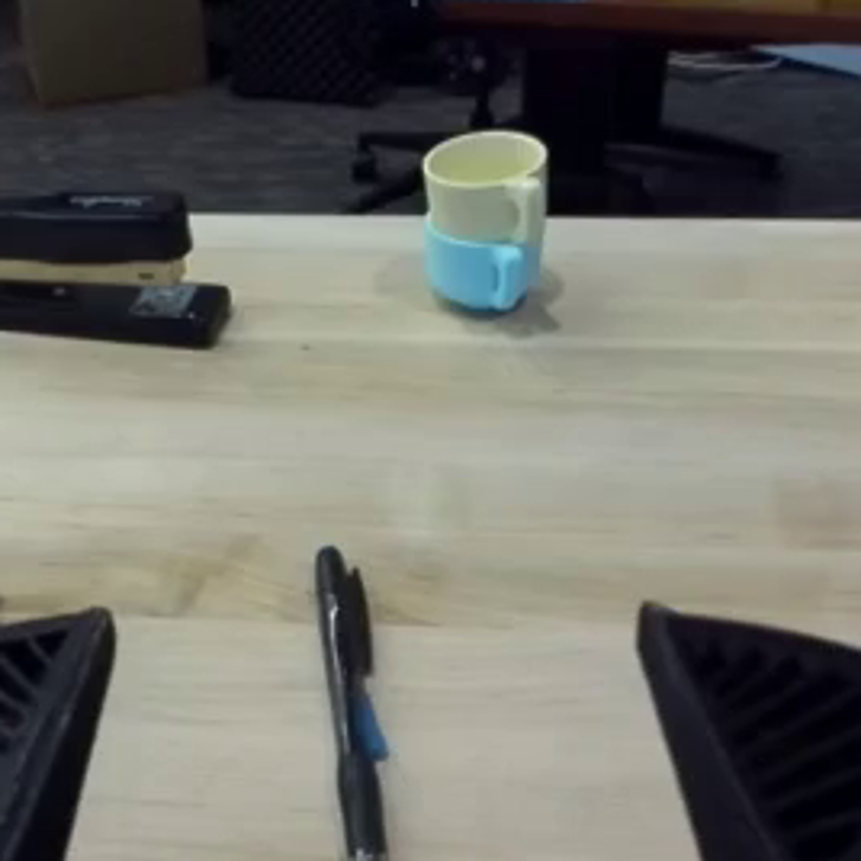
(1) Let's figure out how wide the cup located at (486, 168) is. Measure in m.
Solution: 0.054
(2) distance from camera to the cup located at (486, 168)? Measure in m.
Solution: 0.541
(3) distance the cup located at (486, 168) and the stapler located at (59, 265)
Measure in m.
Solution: 0.200
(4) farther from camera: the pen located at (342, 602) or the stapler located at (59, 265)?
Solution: stapler
